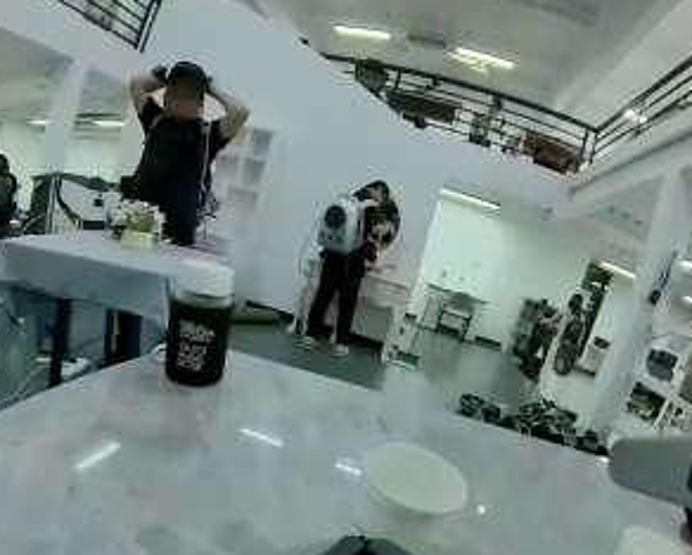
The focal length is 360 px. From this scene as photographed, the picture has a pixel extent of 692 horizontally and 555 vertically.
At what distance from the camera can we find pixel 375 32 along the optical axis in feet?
19.636

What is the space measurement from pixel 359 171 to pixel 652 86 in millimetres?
3460

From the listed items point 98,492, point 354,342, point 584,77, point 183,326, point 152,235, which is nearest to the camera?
point 98,492

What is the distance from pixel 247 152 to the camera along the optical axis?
3647mm

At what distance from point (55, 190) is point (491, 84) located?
642.1 cm

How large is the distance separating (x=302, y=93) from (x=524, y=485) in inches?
158.28

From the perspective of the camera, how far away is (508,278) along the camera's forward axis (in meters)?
5.277

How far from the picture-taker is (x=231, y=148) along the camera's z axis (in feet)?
12.019

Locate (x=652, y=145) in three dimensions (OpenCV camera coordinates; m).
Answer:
(2.665, -1.324, 2.602)

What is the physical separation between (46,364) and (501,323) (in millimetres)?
5527

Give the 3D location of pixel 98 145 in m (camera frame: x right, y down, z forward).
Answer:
(-3.401, -1.961, 4.533)

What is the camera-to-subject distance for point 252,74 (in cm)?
370.3

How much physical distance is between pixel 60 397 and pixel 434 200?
3.661m

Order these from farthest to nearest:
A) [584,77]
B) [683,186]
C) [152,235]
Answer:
[584,77]
[683,186]
[152,235]

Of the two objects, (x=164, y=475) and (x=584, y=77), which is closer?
(x=164, y=475)

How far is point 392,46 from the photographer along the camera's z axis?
6135 mm

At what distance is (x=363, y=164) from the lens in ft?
12.071

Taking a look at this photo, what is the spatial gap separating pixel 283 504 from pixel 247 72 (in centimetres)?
431.4

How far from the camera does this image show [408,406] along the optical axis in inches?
21.76

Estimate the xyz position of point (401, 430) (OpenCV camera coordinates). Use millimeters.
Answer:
(77, 211, 461)

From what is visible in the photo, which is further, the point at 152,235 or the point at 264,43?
the point at 264,43

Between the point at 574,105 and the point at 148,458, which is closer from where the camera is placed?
the point at 148,458

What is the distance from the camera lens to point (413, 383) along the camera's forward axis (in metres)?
2.913
